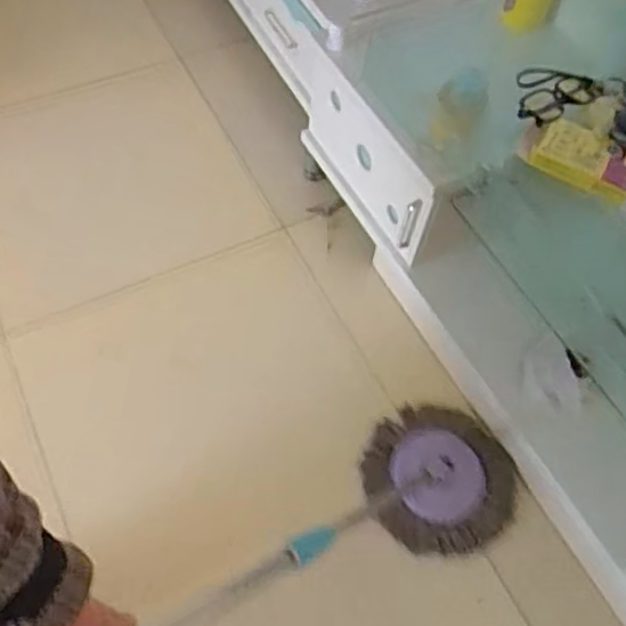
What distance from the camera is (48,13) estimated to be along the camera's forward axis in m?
1.555

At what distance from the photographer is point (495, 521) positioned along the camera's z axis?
3.705 feet

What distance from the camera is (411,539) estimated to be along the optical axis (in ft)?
3.649

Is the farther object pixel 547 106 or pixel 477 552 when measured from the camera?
pixel 477 552

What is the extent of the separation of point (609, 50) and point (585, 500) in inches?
29.87

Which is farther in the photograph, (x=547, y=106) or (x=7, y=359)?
(x=7, y=359)

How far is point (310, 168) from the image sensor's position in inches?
55.02

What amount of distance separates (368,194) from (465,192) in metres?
0.243

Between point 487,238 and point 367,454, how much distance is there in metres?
0.434

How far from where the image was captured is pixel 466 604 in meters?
1.083

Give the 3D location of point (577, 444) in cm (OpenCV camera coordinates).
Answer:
(42.9, 21.1, 109.0)

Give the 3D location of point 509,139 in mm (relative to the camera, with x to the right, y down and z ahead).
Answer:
(276, -244, 923)

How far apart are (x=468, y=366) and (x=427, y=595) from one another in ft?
1.294

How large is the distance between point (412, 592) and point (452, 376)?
0.384 metres

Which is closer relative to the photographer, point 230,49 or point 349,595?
point 349,595

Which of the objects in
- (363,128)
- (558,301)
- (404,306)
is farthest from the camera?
(404,306)

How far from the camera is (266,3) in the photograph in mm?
1315

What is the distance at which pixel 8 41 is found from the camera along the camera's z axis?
1.585 meters

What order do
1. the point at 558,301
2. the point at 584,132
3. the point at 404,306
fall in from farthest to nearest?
the point at 404,306, the point at 558,301, the point at 584,132

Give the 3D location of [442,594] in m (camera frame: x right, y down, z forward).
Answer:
(0.209, 0.451, 1.090)

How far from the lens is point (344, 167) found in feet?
4.250

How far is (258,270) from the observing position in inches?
55.76

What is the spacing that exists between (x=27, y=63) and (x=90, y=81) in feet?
0.635
